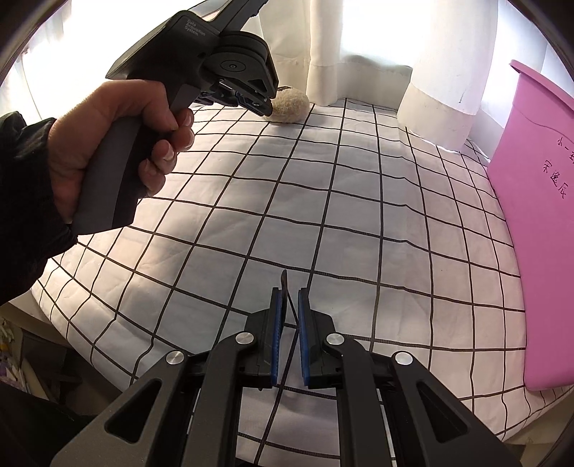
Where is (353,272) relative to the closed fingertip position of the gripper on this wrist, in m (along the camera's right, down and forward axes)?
(0.045, -0.016, 0.021)

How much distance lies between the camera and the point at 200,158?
229 millimetres

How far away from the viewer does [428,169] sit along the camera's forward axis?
213 millimetres

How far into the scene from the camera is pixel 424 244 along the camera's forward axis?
6.33 inches

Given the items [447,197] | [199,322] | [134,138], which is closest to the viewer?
[134,138]

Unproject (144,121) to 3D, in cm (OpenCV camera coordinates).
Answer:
(-8.3, -7.1, 9.3)

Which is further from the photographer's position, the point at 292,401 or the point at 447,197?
the point at 447,197

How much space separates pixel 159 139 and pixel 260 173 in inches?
4.38

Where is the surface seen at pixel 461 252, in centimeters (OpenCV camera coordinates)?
(15.8, 0.8, 15.6)

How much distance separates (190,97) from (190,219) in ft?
0.343

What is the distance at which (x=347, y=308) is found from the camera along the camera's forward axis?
13.7 cm

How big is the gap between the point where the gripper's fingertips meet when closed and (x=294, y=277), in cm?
2.6

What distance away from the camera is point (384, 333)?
12.6 cm

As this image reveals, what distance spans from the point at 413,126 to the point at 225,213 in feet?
0.919

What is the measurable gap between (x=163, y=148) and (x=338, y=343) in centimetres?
13.6

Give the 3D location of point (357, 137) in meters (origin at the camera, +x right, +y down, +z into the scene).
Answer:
(0.085, -0.130, 0.239)

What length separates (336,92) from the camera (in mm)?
280

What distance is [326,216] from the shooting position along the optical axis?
0.177 metres

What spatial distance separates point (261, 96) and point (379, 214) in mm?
151

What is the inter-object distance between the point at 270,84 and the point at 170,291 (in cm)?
17.7

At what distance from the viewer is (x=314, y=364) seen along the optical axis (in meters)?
0.069

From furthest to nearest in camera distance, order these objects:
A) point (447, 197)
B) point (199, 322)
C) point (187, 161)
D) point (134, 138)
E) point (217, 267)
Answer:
point (187, 161), point (447, 197), point (217, 267), point (199, 322), point (134, 138)

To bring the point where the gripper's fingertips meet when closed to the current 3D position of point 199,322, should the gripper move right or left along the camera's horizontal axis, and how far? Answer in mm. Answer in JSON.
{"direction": "left", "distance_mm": 62}

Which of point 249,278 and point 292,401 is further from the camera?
point 249,278

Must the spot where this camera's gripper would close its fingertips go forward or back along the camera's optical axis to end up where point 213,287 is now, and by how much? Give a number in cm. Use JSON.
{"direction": "forward", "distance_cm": 2.0}

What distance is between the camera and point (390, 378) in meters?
0.060
